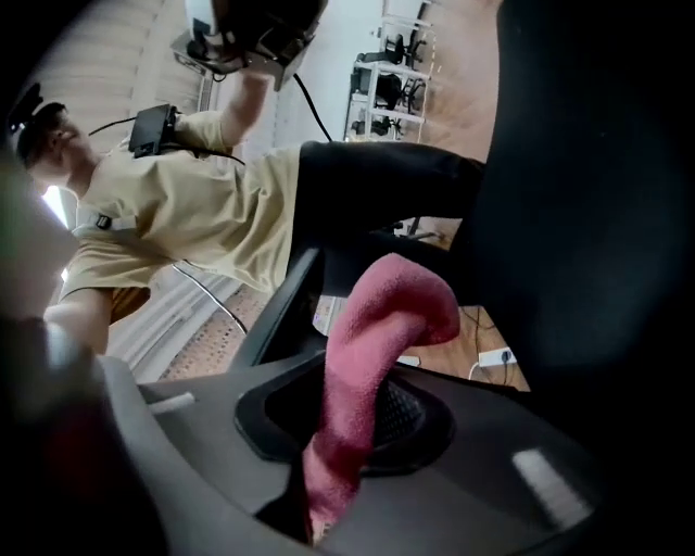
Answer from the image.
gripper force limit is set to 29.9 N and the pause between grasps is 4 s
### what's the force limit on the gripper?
the gripper force limit is 29.9 N.

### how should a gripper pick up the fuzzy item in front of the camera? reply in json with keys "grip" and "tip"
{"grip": "gentle pinch", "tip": "it looks soft and floppy, so grab a fold and lift slowly"}

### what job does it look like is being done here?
it looks like someone is using a gripper to pick up or move a soft pink piece of fabric.

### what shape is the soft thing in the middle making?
it's long and narrow, with a bend at the top like a hook.

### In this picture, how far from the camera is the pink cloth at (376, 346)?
Close to 0.08 metres.

